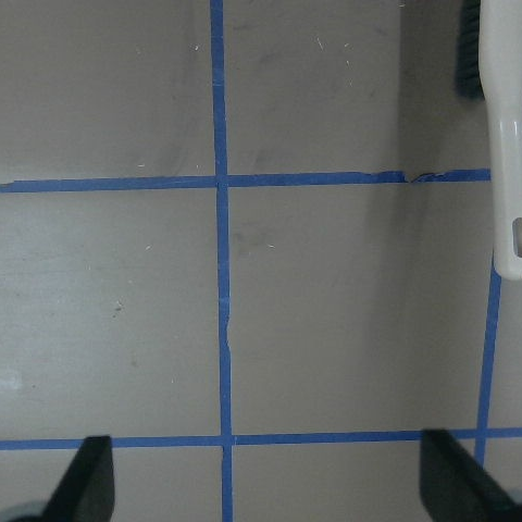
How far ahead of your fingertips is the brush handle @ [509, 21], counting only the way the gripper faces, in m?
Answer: About 0.213 m
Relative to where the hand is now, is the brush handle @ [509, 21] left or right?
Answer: Right
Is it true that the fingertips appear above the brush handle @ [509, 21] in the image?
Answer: No
